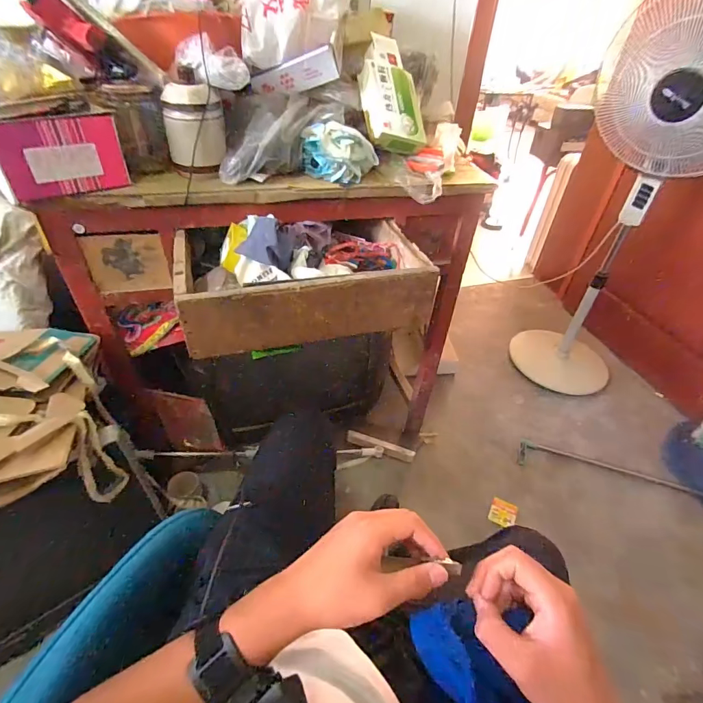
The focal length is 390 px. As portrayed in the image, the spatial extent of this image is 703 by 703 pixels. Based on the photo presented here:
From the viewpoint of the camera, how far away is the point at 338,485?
116.0cm

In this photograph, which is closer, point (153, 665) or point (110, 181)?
point (153, 665)

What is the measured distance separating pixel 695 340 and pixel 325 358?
4.163 ft

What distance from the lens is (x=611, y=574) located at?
39.76 inches

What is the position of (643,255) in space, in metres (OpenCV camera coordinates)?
(1.158, -0.379, 1.556)

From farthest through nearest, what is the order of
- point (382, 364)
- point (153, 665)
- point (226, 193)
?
point (382, 364) > point (226, 193) > point (153, 665)

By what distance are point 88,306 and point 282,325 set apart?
1.302 feet

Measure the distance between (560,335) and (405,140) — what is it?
1176mm

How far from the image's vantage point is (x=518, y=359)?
5.260 ft

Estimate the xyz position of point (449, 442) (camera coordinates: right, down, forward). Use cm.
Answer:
(30.8, 28.7, 123.2)

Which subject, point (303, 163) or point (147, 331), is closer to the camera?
point (303, 163)

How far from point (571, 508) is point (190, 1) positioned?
1.450m

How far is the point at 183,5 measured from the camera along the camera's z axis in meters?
0.616

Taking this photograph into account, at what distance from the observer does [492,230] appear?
2.649 metres

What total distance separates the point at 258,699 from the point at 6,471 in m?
0.456

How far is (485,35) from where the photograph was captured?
42.10 inches

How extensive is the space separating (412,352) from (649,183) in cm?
84.4

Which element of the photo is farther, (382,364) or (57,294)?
(382,364)

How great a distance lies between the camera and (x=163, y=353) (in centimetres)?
97.7

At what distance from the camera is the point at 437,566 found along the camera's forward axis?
12.76 inches

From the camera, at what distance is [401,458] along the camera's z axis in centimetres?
121.3

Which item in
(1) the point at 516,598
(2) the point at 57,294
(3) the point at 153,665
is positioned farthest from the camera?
(2) the point at 57,294

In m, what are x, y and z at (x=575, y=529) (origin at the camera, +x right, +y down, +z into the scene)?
(0.632, 0.503, 1.107)
